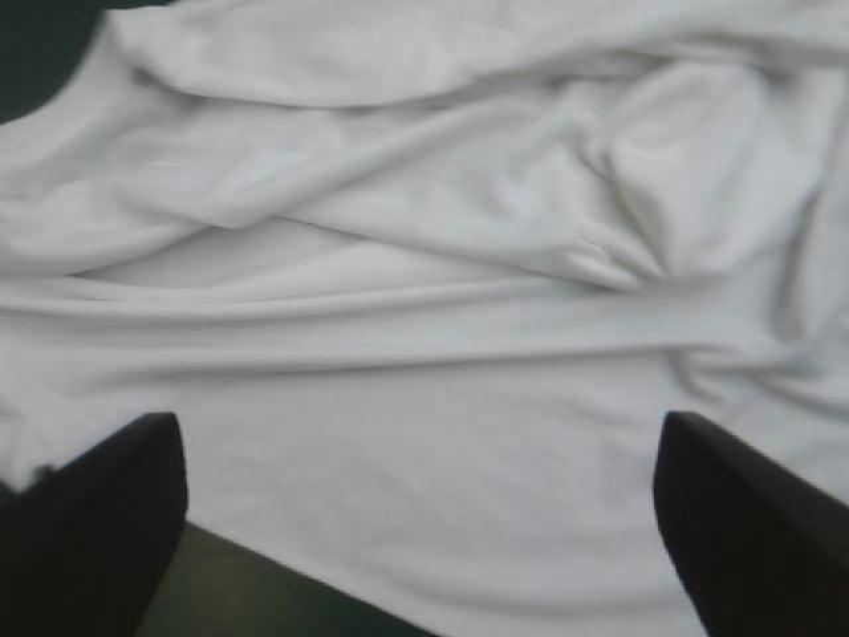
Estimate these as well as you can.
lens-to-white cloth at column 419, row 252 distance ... 326 mm
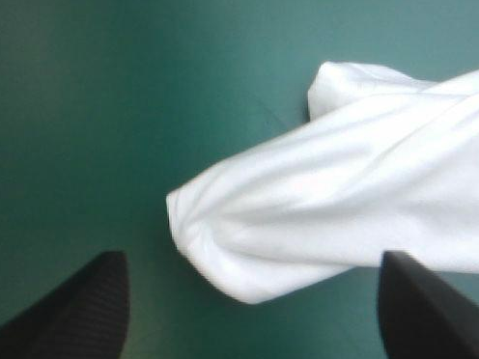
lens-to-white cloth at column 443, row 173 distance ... 221 mm
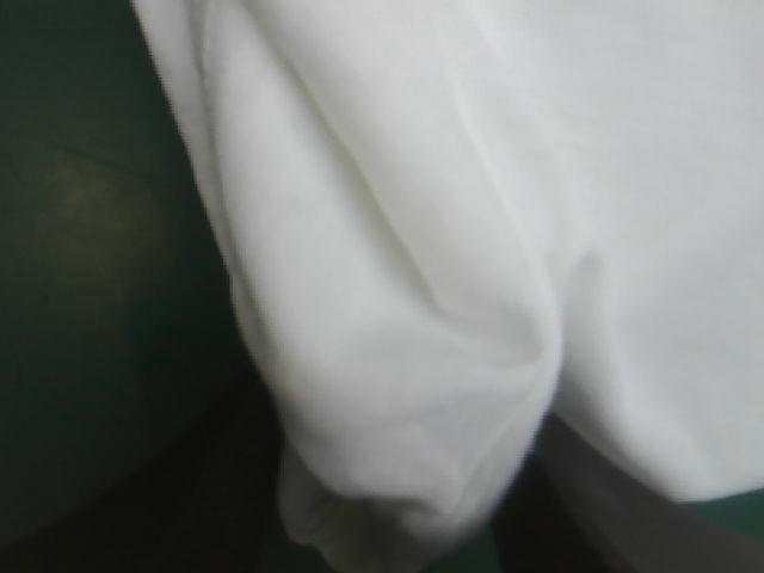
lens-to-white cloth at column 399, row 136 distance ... 96 mm
